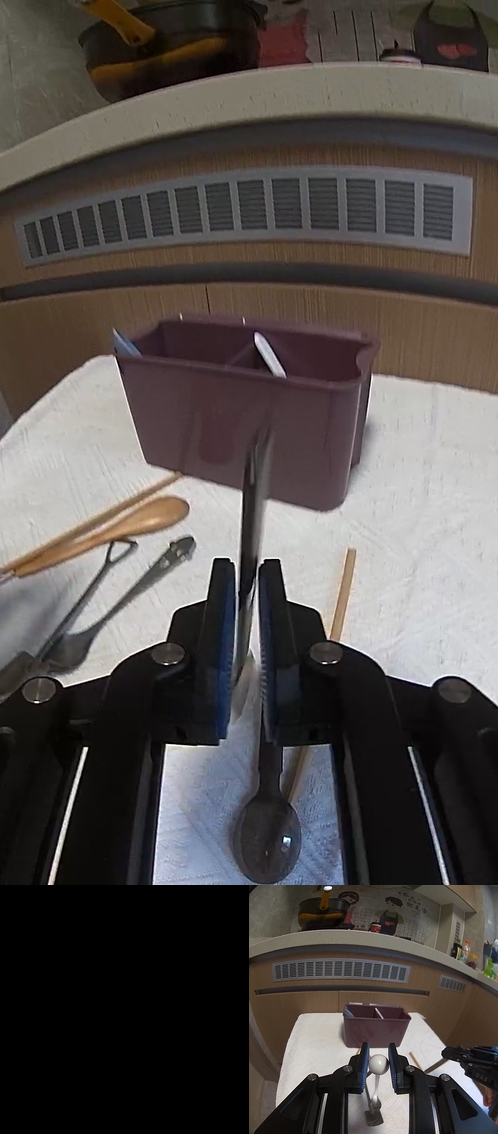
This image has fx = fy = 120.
### Is the ball-ended steel spoon at (378, 1064) less than 16 centimetres away from where the picture was taken?
Yes

### Tell me the distance between the camera and point (298, 947). I need it in centimetres. Roughly is fine. Spell it out.
Thirty-three centimetres

### What's the z-distance of point (368, 1114) from the camera in centimetres? Roughly is fine. Spell it out.
Sixteen centimetres

### At what distance from the camera does point (411, 925) appear in centimetres? Roughly is fine. Spell it out.
Eighty-four centimetres

### Need depth of point (298, 990) from the camera. I need it in centimetres. Roughly is fine. Spell it out.
Forty-two centimetres

### depth of point (370, 1038)
I need it in centimetres. Roughly is fine. Spell it out.
Thirty-three centimetres

